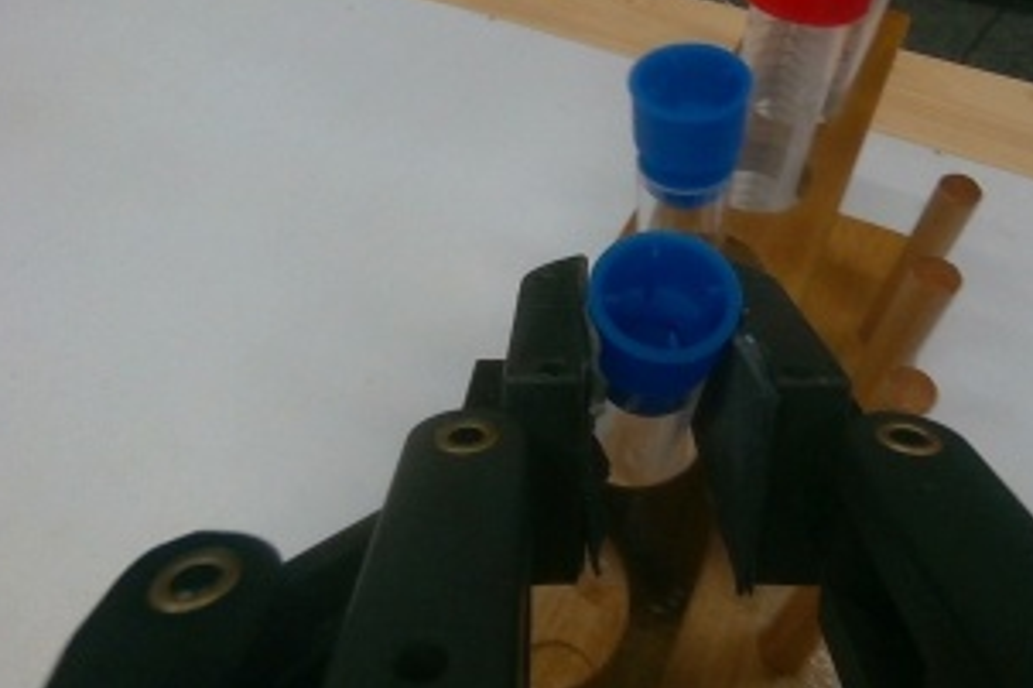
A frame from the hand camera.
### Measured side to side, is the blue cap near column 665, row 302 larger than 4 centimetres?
nope

